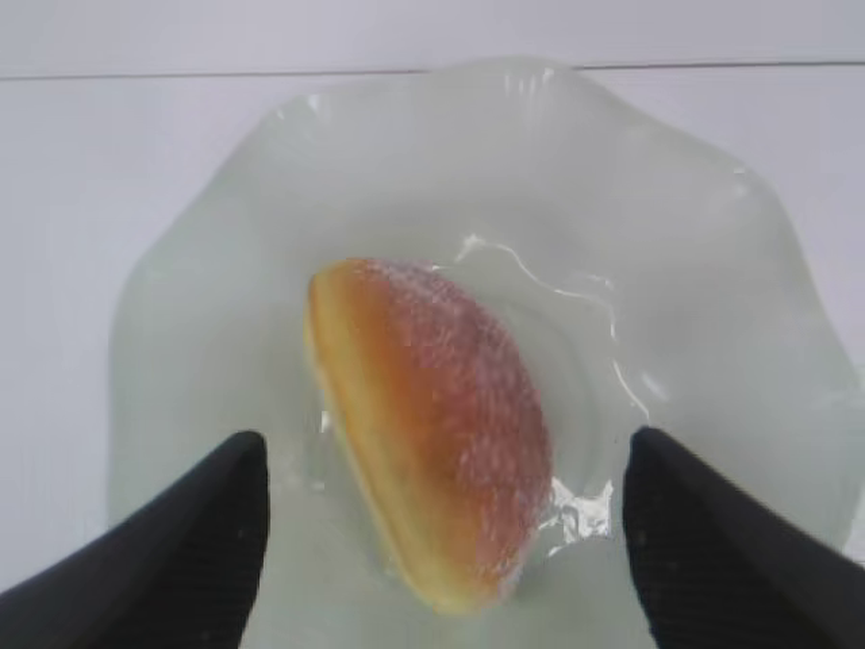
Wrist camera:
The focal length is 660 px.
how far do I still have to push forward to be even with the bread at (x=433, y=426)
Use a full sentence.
Looking down the gripper's axis, the fingertips are behind the bread at (x=433, y=426) by 28 mm.

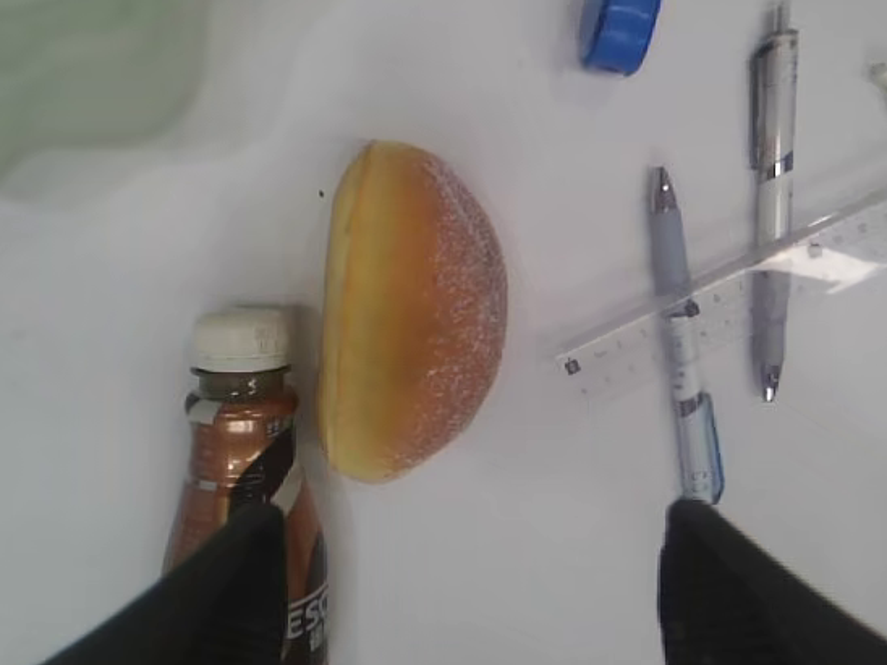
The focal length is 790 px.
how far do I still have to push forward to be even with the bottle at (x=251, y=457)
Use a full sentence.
Looking down the gripper's axis, the fingertips are behind the bottle at (x=251, y=457) by 132 mm.

